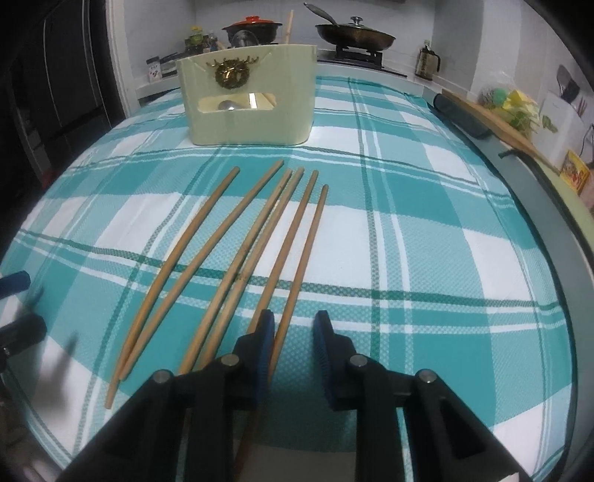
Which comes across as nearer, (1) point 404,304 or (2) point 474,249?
(1) point 404,304

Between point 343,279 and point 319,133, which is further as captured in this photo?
point 319,133

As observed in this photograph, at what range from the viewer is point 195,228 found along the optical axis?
0.551 feet

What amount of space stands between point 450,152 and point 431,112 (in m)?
0.293

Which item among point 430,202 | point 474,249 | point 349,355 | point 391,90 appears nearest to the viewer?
point 349,355

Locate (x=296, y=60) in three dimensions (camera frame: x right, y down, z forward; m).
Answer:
(0.003, -0.194, 0.163)

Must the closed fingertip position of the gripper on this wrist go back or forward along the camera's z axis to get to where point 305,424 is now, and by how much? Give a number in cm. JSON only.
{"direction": "back", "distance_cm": 3.7}

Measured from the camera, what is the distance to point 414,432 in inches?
1.88

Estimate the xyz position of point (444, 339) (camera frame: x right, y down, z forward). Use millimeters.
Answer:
(97, 53, 115)

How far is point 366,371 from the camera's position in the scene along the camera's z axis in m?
0.069

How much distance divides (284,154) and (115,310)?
0.219 meters

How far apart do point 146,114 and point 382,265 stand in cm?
64.0

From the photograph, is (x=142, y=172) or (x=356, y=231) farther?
(x=142, y=172)

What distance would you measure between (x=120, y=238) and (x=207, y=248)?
0.317 ft

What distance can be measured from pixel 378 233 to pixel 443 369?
0.362 feet

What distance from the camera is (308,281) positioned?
0.143m

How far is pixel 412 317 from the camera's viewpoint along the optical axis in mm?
126

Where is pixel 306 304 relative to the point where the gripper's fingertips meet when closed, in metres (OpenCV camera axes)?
(0.006, -0.008, 0.004)

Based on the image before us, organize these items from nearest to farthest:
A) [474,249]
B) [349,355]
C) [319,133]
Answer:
[349,355] → [474,249] → [319,133]

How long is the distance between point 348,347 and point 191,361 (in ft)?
0.274

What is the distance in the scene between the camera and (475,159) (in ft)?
0.906

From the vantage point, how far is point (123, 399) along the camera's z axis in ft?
0.286

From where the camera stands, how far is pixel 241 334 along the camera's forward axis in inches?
4.76

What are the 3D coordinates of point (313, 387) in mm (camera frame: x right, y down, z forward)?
(10, 68, 104)

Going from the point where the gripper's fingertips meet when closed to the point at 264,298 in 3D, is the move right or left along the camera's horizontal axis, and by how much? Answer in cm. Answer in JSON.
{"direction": "left", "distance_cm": 1.8}

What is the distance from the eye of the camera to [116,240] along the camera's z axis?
16.0cm

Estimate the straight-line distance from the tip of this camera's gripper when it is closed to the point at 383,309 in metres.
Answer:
0.054
